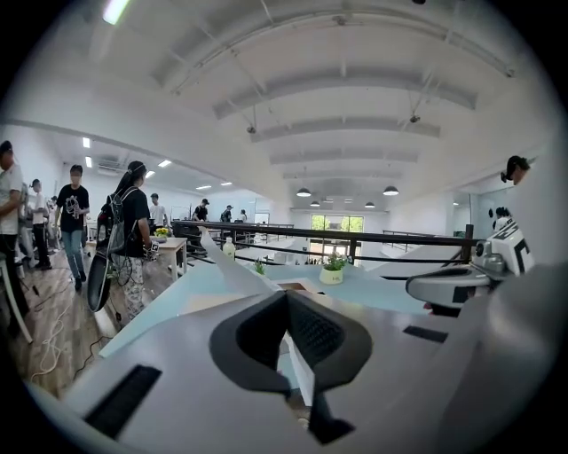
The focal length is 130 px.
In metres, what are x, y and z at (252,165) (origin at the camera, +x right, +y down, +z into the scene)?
(-1.097, -2.120, 4.255)

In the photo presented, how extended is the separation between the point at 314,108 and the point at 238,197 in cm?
427.4

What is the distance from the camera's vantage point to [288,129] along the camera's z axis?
335.1 cm

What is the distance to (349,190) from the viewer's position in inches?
238.07

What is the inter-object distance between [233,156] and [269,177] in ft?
6.930

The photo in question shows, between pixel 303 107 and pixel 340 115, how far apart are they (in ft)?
3.227

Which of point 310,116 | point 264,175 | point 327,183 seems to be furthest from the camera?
point 327,183

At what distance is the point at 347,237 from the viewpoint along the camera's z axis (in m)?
1.184

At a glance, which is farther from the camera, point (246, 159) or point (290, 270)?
point (246, 159)

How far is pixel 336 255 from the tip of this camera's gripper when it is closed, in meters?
0.653

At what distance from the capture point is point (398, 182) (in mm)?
5083

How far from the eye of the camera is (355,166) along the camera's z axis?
492.4 cm

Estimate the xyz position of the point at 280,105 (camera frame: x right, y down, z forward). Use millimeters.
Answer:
(-92, -2842, 2496)

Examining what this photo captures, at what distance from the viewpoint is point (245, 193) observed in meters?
5.523

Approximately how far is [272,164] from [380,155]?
4.192 metres

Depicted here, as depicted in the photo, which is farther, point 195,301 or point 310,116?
point 310,116

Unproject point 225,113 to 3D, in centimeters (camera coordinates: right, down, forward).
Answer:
(-139.4, -272.0, 245.5)

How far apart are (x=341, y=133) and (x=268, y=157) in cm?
296.7

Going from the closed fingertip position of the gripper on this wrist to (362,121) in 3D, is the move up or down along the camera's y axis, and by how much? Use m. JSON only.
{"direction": "up", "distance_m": 2.851}

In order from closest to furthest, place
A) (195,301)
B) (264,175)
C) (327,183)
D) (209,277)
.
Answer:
(195,301), (209,277), (264,175), (327,183)

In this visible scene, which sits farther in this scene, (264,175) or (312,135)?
(264,175)

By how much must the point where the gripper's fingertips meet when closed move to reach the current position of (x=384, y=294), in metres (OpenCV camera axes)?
(0.485, 0.280, 0.424)

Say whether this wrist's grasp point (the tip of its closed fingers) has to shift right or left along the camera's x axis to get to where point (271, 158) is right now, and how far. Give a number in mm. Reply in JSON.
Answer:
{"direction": "left", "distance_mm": 579}

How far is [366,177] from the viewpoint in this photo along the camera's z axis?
5168mm

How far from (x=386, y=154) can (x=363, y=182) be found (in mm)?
1828

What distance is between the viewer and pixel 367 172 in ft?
16.522

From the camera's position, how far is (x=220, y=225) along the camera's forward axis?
177.2 cm
